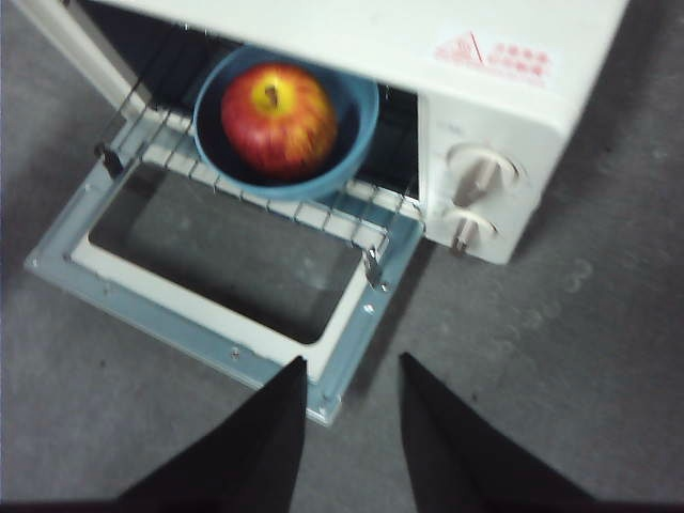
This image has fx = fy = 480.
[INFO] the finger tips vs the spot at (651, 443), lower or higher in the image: higher
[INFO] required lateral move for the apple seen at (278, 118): left
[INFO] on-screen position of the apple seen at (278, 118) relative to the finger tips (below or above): above
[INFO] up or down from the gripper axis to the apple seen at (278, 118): up
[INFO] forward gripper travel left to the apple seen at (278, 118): 19.6 cm
